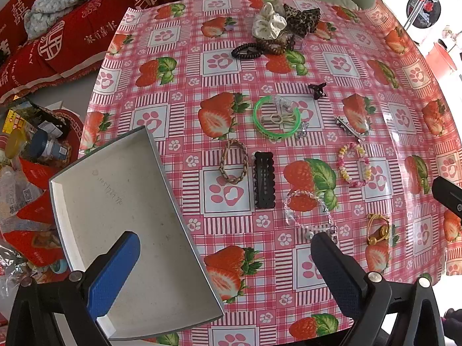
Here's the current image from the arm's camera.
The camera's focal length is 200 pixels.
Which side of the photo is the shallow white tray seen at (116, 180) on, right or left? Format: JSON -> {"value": "left"}
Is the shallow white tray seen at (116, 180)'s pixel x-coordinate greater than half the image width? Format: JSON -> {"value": "no"}
